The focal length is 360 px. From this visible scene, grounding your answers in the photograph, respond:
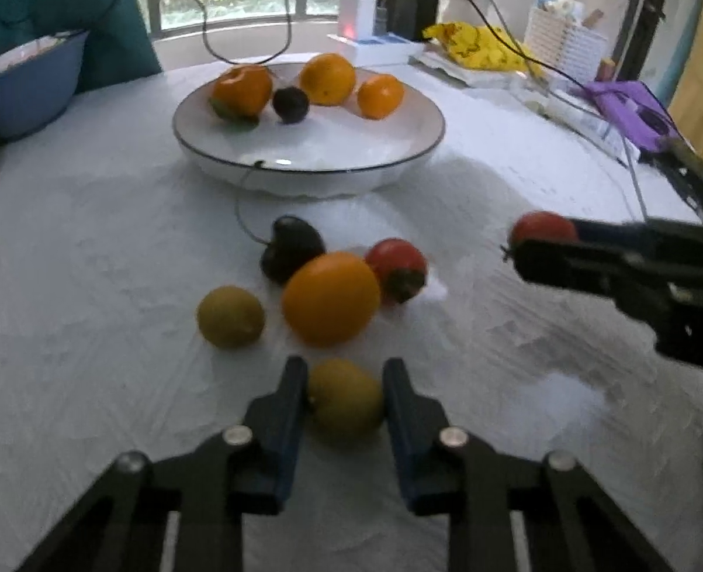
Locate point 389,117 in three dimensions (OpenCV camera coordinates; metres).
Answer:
(0.029, -0.126, 0.247)

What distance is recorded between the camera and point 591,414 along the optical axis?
127 mm

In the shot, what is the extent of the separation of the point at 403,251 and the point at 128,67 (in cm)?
37.9

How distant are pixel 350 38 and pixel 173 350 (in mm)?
387

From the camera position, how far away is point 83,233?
154 millimetres

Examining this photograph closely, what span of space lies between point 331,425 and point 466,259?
0.363 feet

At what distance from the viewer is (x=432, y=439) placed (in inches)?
3.19

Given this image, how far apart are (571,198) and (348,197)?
0.172 metres

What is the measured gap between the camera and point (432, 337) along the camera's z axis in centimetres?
14.5

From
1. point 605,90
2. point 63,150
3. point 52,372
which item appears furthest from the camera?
point 605,90

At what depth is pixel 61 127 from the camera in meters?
0.228

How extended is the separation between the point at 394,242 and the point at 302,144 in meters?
0.114

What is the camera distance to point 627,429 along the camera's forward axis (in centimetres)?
12.2

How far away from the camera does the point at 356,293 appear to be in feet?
0.404

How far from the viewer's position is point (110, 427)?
0.333ft

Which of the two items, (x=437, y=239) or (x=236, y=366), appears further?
(x=437, y=239)

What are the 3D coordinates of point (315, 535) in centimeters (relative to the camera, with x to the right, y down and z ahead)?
(-1.1, 7.9, 9.3)

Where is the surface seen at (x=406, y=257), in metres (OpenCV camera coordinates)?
(0.022, -0.011, 0.140)

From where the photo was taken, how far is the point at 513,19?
149.8 cm

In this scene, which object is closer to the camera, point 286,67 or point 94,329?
point 94,329

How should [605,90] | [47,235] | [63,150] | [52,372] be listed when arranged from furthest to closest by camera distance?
[605,90] > [63,150] > [47,235] > [52,372]

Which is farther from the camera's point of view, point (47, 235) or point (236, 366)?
point (47, 235)

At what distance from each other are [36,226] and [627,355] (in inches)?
13.73
